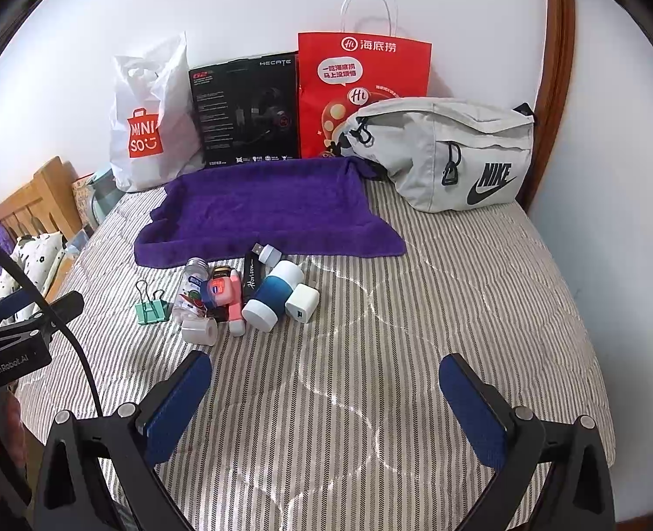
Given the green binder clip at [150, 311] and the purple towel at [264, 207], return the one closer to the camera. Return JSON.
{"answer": "green binder clip"}
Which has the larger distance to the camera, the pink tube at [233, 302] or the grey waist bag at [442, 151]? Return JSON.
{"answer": "grey waist bag"}
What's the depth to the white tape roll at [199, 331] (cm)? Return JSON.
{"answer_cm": 24.2}
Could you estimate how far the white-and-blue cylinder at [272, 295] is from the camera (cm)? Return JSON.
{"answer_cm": 26.7}
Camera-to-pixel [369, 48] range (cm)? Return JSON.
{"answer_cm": 33.2}
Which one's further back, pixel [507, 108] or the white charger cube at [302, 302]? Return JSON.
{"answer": "pixel [507, 108]"}
